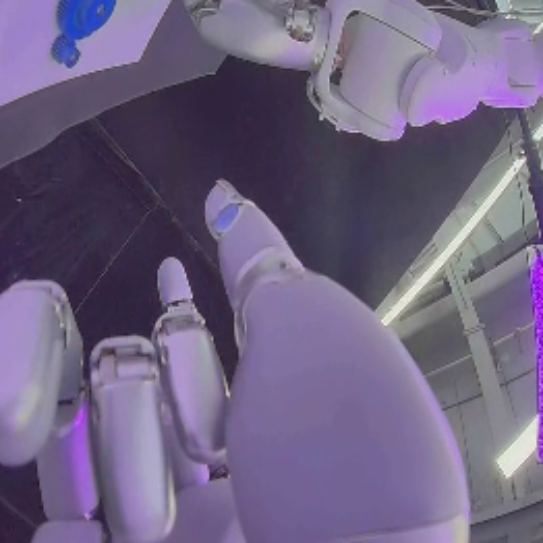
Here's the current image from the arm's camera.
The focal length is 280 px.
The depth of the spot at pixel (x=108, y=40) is 0.243 m.
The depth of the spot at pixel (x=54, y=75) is 0.202 m.
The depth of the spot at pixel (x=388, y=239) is 1.302 m.
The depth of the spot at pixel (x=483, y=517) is 1.106 m.
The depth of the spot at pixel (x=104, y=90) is 0.312 m.
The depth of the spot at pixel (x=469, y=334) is 2.171 m.
